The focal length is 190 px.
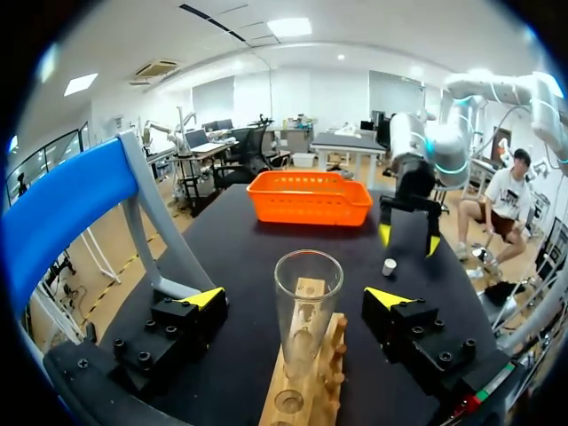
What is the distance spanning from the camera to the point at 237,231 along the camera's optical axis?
43.7 cm

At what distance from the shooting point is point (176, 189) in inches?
101.40

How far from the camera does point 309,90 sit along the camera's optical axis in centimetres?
401.3

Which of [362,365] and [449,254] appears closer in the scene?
[362,365]

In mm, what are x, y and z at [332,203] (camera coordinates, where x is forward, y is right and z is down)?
(405, 86, -40)

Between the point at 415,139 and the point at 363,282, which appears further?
the point at 415,139

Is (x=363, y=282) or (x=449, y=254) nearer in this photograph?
(x=363, y=282)

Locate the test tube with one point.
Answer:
(307, 306)

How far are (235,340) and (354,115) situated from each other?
5254mm

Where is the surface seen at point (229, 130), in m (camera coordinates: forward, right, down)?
(4.590, -1.758, -2.527)

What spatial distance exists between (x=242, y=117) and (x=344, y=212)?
5.402 meters

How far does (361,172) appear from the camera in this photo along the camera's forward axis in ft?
10.592

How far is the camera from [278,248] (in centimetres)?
38.6

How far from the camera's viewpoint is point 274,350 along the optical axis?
0.204 meters

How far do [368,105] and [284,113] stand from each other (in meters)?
2.279

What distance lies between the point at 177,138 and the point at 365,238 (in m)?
2.704

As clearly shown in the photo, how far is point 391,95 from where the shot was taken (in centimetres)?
370.3

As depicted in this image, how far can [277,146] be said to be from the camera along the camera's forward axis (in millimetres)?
3772
